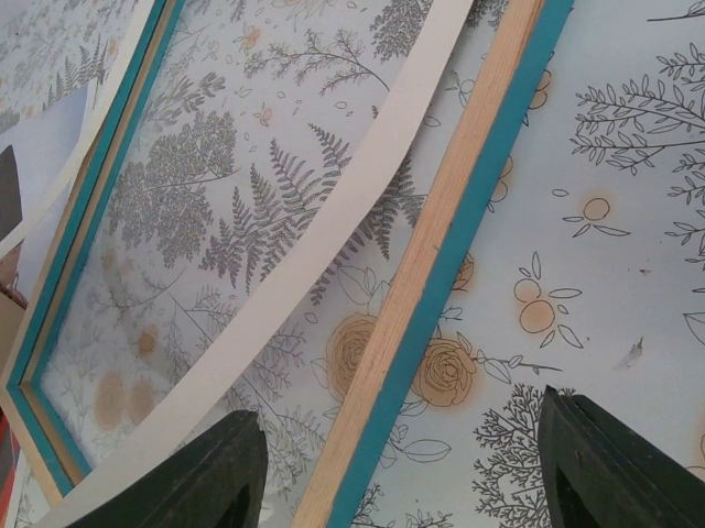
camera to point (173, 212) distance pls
The camera is 0.328 m from point (173, 212).

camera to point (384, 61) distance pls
The camera is 0.234 m from point (384, 61).

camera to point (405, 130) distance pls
The camera is 0.212 m from point (405, 130).

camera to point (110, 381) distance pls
The camera is 0.336 m from point (110, 381).

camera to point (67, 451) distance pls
The camera is 0.340 m from point (67, 451).

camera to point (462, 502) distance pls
The camera is 0.166 m from point (462, 502).

